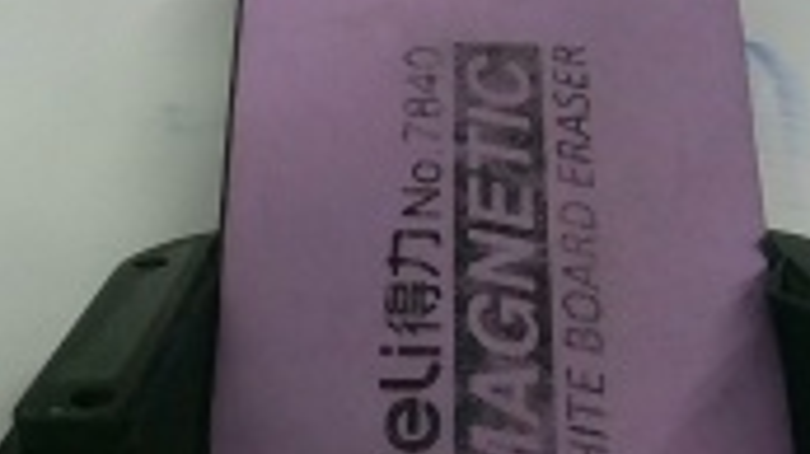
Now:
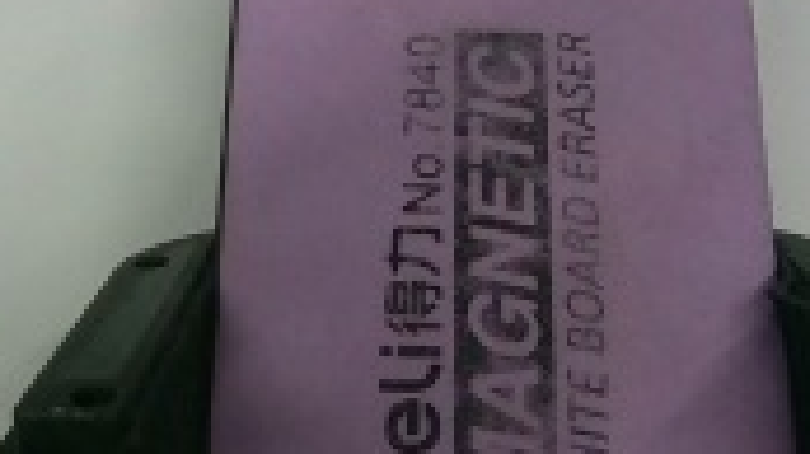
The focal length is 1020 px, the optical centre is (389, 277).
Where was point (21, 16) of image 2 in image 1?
out of view
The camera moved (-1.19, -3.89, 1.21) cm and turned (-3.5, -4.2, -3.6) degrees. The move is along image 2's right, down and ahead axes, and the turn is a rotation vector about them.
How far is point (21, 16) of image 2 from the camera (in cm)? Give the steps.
Match in image 1: out of view, so can't triangulate
Depth ≈ 14.1 cm
